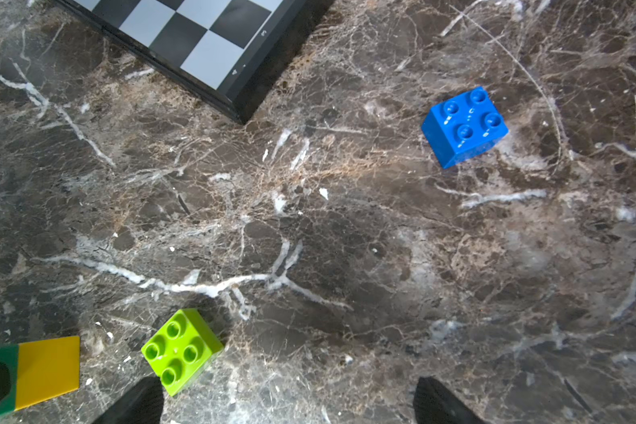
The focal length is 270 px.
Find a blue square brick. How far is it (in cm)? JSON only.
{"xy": [464, 127], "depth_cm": 15.8}
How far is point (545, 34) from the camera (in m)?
0.184
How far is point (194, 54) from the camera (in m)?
0.185
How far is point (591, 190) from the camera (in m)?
0.160
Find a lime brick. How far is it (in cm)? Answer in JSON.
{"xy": [182, 352], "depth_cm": 15.3}
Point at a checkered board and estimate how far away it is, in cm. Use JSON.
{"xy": [175, 22], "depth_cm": 19.3}
